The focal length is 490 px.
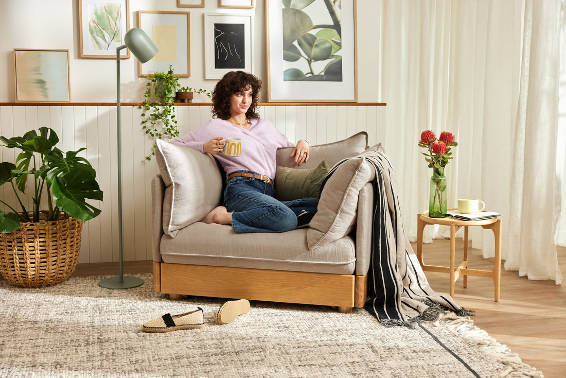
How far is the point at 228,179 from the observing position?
2.82m

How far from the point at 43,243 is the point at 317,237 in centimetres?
151

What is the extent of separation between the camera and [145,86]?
3340 millimetres

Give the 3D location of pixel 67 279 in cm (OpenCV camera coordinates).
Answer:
(-125, 53, 288)

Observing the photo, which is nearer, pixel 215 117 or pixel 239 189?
pixel 239 189

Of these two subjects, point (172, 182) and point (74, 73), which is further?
point (74, 73)

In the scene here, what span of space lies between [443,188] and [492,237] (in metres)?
1.02

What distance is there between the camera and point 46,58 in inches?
125

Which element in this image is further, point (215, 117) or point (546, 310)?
point (215, 117)

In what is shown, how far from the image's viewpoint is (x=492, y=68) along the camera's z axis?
3.33 metres

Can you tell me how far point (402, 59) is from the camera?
3918 millimetres

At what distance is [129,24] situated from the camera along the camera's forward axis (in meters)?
3.28

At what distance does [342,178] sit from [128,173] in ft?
5.40

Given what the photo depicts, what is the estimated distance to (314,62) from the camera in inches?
137

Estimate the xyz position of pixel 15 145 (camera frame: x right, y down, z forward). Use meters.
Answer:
(-1.47, -0.24, 2.72)

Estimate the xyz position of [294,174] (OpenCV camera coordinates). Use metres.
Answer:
(0.07, -0.08, 2.82)

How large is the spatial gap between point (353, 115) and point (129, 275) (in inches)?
72.2

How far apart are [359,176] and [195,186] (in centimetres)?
84

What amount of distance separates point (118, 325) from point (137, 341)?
0.71 ft

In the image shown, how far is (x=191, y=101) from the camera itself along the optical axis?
11.2 ft

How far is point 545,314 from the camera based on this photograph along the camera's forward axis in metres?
2.36
